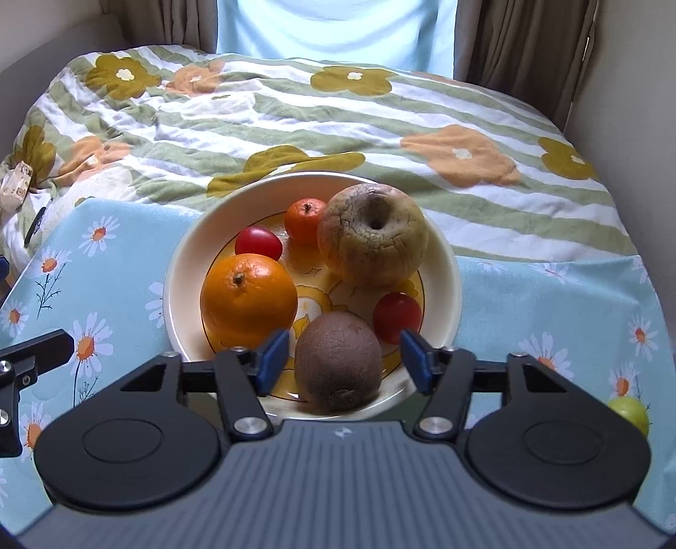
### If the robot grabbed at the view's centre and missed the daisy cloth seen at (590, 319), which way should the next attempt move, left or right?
right

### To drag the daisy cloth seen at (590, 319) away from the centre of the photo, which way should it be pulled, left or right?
right

